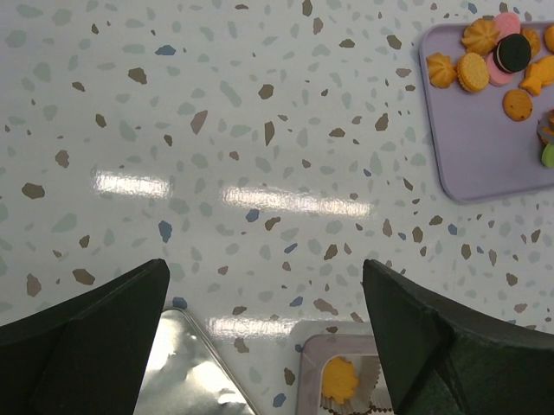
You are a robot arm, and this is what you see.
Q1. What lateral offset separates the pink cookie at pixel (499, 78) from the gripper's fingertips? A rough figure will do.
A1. 29 centimetres right

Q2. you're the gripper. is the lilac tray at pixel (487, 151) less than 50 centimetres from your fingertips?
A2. Yes

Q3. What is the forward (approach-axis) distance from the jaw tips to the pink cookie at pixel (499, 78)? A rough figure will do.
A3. 33 centimetres

